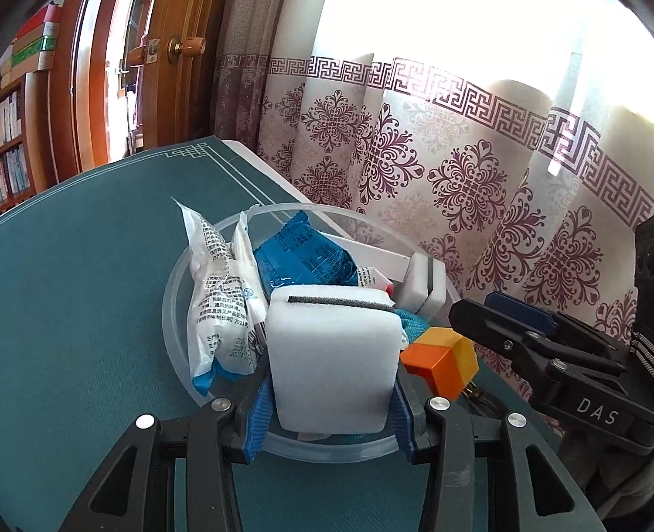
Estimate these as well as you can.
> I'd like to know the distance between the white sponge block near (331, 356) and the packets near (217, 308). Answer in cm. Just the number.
6.5
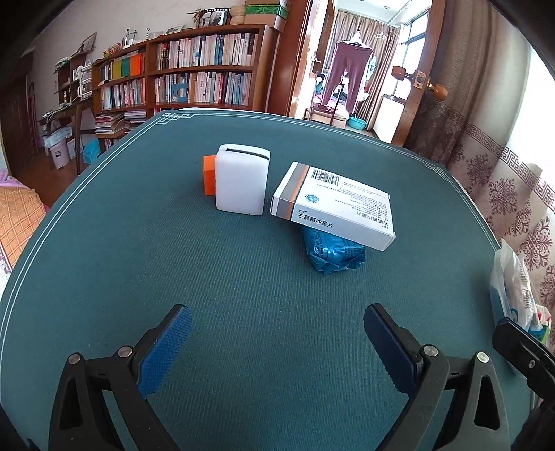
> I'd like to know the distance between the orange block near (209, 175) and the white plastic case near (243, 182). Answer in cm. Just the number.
4.7
